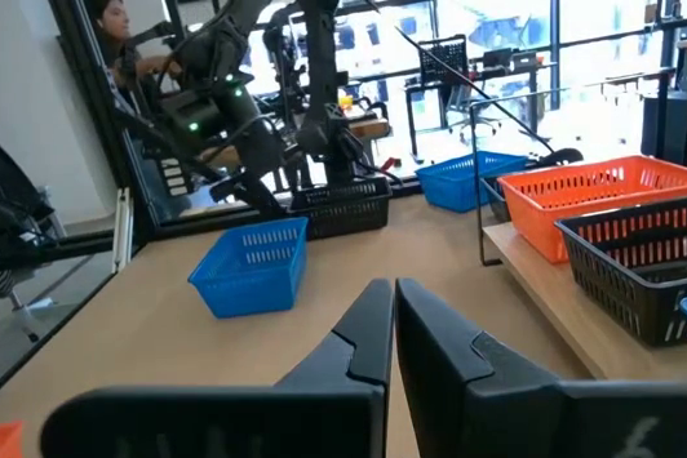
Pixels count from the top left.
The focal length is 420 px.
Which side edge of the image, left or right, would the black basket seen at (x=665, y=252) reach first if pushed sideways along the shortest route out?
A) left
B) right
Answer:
B
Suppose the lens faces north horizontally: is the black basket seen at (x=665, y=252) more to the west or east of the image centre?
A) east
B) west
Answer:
A
